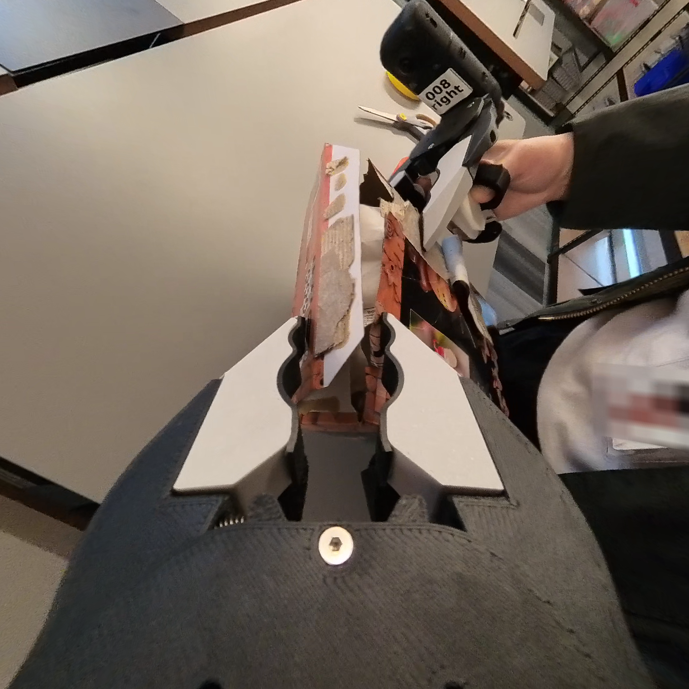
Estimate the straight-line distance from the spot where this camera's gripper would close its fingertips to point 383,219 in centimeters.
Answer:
7.5

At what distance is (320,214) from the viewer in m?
0.16

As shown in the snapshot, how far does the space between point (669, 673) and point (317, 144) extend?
628 millimetres

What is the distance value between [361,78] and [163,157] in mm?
463

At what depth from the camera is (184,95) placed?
0.37 metres

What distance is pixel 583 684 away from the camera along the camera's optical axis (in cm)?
3.7

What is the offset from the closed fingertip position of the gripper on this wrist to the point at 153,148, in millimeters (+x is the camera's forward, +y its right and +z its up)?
(172, -214, 206)

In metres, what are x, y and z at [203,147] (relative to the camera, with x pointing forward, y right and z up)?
(0.354, -0.172, 0.241)

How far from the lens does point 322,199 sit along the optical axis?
161 millimetres

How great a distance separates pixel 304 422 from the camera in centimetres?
14.5

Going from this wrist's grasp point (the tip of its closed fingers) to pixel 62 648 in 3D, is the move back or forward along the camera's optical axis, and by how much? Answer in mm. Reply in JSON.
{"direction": "back", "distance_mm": 110}

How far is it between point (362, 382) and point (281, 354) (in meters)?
0.06

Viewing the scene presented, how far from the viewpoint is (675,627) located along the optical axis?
0.19 meters

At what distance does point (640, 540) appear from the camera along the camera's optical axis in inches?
8.28

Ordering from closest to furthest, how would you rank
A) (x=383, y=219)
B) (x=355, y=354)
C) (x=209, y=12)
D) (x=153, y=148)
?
(x=355, y=354)
(x=383, y=219)
(x=153, y=148)
(x=209, y=12)

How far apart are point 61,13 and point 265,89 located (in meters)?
0.24

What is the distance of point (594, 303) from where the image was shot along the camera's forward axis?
319 millimetres

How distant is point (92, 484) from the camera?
0.20m

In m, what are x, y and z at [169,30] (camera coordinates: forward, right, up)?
(0.410, -0.248, 0.446)

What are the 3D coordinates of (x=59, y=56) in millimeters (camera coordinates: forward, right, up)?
(320, -315, 319)

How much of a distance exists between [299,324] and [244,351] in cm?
17.7

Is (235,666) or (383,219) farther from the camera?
(383,219)

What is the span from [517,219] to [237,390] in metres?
2.76

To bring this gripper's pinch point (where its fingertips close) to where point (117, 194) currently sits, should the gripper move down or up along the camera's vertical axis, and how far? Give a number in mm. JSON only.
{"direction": "up", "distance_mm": 136}

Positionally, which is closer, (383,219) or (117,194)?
(383,219)

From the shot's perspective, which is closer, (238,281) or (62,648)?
(62,648)

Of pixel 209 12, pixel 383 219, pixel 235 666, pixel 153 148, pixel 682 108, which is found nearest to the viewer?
pixel 235 666
